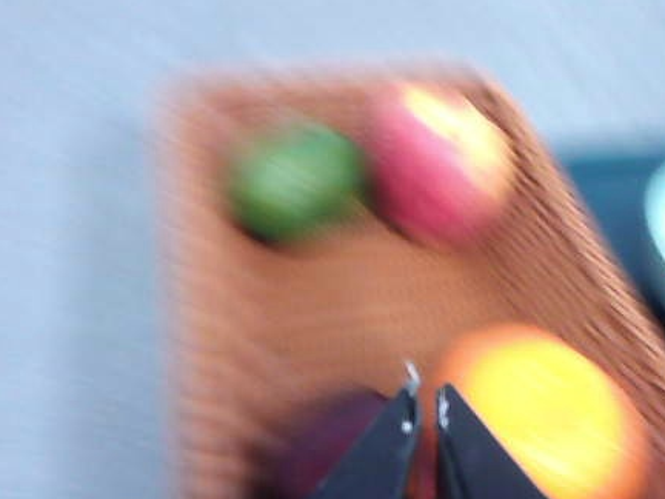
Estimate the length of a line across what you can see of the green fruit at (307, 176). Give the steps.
Actual size ≈ 7.2 cm
Edges: (231, 206), (362, 156)
Size in pixels = √((362 - 231)² + (206 - 156)²) = 140 px
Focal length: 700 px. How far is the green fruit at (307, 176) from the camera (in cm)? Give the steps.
Distance from the camera = focal length × actual size / size in pixels = 700 × 7.2 / 140 = 36.0 cm
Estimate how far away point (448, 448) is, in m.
0.101
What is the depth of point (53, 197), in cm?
40.5
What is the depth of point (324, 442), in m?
0.244
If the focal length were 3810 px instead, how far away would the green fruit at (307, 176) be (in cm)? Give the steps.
Distance from the camera = focal length × actual size / size in pixels = 3810 × 7.2 / 140 = 195.9 cm
